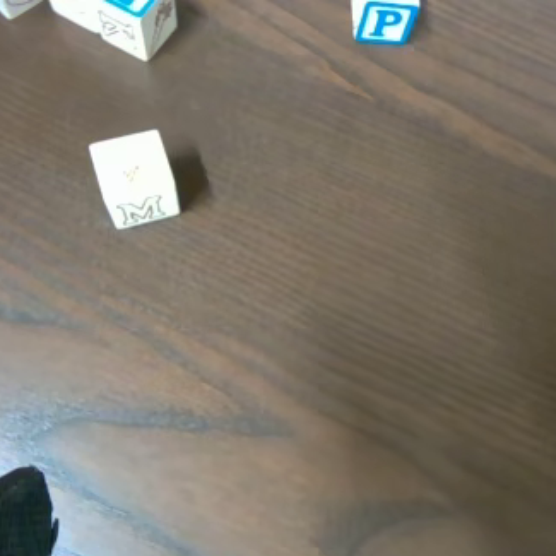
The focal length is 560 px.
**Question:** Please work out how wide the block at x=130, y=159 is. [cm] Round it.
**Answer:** 3

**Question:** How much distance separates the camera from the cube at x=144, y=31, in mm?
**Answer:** 269

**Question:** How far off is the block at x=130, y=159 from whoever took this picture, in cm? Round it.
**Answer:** 24

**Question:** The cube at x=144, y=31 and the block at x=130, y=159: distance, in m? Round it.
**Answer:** 0.08

